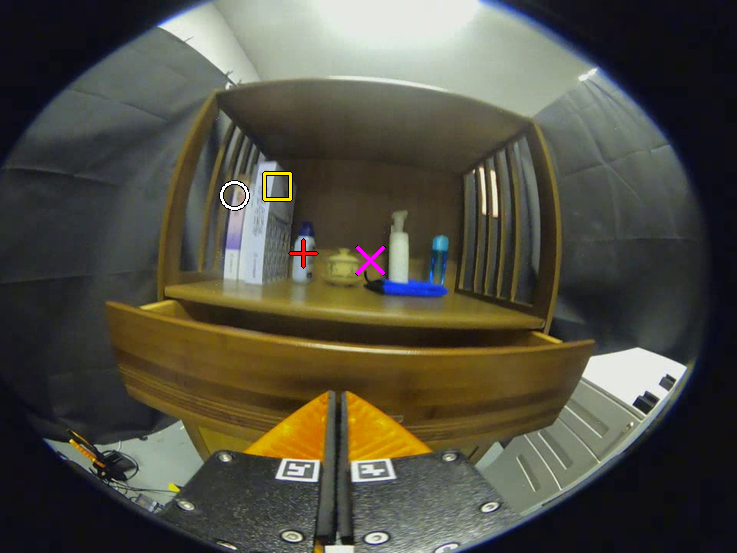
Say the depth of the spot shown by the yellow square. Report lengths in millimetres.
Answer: 414 millimetres.
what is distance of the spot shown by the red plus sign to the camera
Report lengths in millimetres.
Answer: 469 millimetres.
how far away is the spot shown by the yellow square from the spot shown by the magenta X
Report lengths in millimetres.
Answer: 304 millimetres.
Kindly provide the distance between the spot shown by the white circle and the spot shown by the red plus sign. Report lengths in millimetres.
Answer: 196 millimetres.
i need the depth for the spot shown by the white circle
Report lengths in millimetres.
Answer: 417 millimetres.
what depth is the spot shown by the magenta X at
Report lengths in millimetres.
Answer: 620 millimetres.
